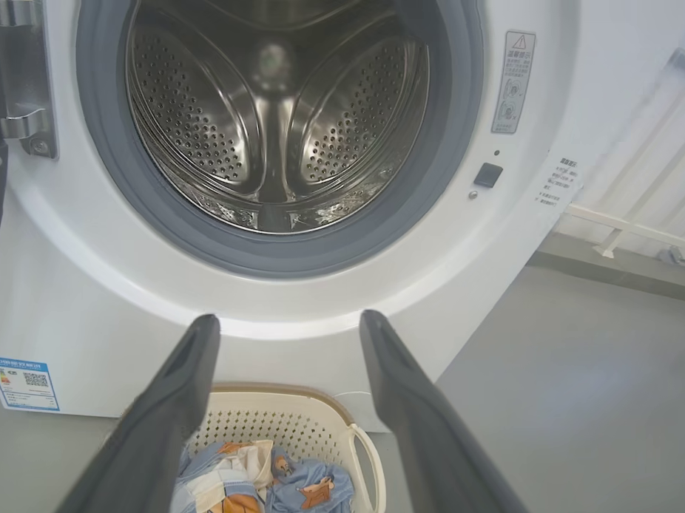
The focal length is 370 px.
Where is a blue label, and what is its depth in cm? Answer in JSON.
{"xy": [22, 384], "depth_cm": 41.3}
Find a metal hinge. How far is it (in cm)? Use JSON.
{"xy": [27, 89], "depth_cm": 24.5}
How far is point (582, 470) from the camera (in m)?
0.628
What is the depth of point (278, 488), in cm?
40.9
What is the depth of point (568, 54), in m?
0.270
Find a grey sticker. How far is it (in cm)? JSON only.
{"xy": [513, 81], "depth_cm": 28.6}
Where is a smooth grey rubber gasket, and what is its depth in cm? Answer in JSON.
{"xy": [269, 255], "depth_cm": 37.0}
